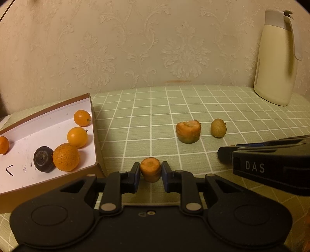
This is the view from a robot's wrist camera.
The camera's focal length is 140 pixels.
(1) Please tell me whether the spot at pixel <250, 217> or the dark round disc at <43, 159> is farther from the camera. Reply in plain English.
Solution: The more distant is the dark round disc at <43, 159>.
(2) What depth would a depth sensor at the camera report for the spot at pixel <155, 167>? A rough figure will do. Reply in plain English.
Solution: Close to 14 centimetres.
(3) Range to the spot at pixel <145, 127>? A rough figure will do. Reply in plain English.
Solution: 25 centimetres from the camera.
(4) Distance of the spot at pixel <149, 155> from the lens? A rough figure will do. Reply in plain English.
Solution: That's 20 centimetres.
